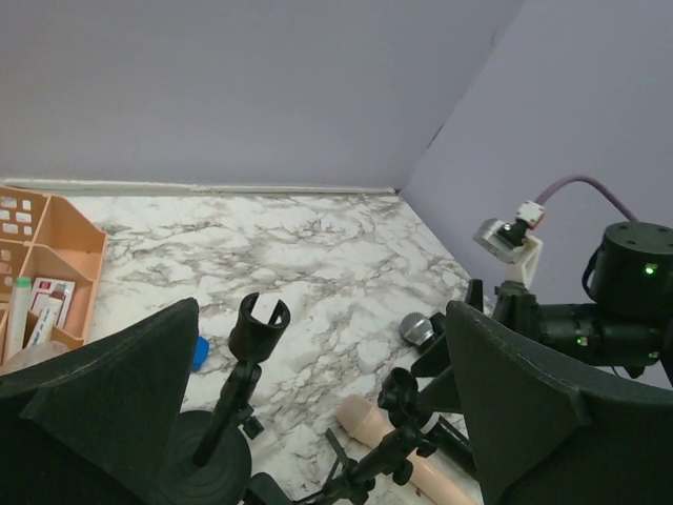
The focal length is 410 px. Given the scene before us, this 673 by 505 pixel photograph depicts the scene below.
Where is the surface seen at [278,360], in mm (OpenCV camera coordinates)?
(-84, 139, 558)

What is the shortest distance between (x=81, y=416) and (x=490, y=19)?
37.87 inches

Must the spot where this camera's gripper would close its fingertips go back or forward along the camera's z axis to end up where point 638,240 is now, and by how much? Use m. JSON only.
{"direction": "forward", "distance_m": 0.171}

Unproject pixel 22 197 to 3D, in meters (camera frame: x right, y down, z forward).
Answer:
(-0.359, -0.068, 0.461)

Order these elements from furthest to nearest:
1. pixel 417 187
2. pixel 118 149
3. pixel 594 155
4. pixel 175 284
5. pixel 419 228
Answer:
1. pixel 417 187
2. pixel 419 228
3. pixel 594 155
4. pixel 118 149
5. pixel 175 284

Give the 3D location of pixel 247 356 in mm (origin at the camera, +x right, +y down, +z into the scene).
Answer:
(-71, 76, 317)

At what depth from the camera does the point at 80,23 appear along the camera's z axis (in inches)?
19.02

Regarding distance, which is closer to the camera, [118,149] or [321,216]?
[118,149]

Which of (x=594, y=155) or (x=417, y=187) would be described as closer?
(x=594, y=155)

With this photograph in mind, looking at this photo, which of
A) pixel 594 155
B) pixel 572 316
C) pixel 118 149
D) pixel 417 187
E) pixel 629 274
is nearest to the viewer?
pixel 629 274

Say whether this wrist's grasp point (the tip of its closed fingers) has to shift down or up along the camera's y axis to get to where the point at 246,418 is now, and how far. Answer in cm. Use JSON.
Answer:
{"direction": "down", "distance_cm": 11.3}

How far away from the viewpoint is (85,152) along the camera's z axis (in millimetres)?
603

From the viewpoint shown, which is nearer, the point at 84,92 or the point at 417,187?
the point at 84,92

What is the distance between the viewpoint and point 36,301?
0.383 m

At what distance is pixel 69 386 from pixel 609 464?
9.4 cm

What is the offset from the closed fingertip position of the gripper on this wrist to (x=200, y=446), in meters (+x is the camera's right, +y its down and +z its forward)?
(-0.125, 0.159, 0.236)

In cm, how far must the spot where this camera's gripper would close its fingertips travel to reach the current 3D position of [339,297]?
55.2

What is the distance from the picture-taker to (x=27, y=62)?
486 millimetres

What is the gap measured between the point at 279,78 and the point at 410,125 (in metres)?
0.373

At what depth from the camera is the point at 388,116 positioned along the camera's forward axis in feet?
2.882

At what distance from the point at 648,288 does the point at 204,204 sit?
0.631m

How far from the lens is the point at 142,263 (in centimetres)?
57.1

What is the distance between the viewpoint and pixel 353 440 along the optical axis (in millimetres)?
522

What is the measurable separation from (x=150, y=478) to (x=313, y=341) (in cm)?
50.0

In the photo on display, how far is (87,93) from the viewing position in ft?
1.784

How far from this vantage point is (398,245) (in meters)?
0.898

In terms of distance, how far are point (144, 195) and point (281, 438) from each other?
0.441m
